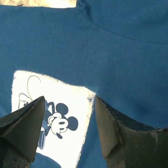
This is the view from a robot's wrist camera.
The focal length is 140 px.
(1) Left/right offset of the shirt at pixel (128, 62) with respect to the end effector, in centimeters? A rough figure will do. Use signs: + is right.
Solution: 8
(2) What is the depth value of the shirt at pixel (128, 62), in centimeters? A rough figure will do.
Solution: 20
